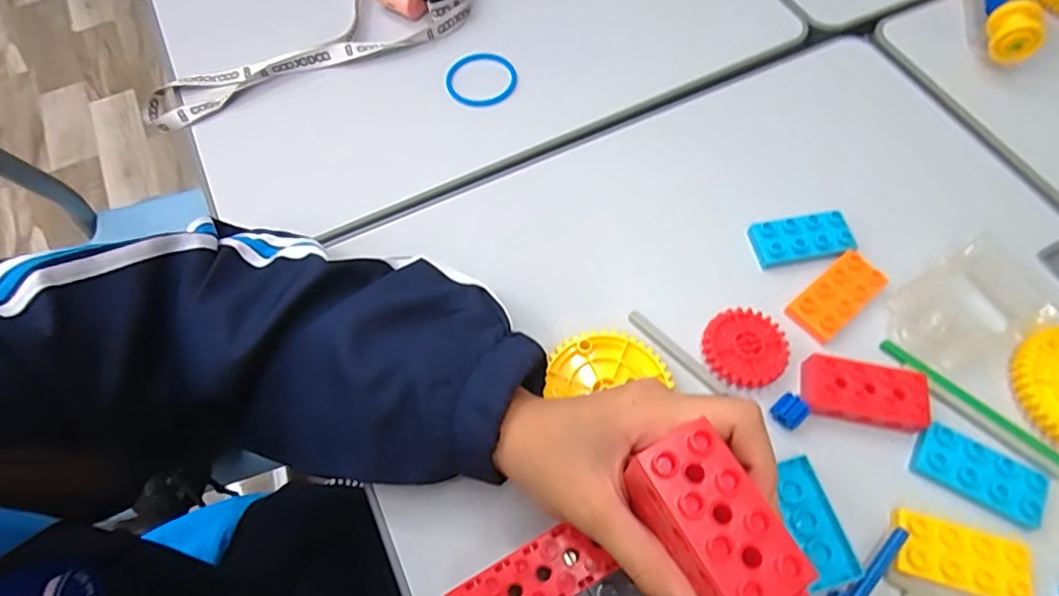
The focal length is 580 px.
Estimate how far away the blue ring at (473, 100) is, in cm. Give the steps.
Opposite edges: (444, 80), (518, 80)
Actual size: about 5.9 cm
Size in the image = 518 - 444 = 74 px
Distance = focal length * actual size / size in the image = 580 * 5.9 / 74 = 46.2 cm
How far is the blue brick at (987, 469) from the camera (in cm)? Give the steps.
Opposite edges: (915, 442), (1045, 507)
Actual size: about 7.9 cm
Size in the image = sqrt((1045 - 915)^2 + (507 - 442)^2) = 145 px
Distance = focal length * actual size / size in the image = 580 * 7.9 / 145 = 31.6 cm
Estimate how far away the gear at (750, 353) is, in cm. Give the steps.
Opposite edges: (700, 349), (790, 349)
Actual size: about 5.4 cm
Size in the image = 790 - 700 = 90 px
Distance = focal length * actual size / size in the image = 580 * 5.4 / 90 = 34.8 cm
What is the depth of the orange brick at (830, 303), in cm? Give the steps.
Opposite edges: (802, 328), (871, 263)
Actual size: about 5.9 cm
Size in the image = sqrt((871 - 802)^2 + (328 - 263)^2) = 95 px
Distance = focal length * actual size / size in the image = 580 * 5.9 / 95 = 36.0 cm
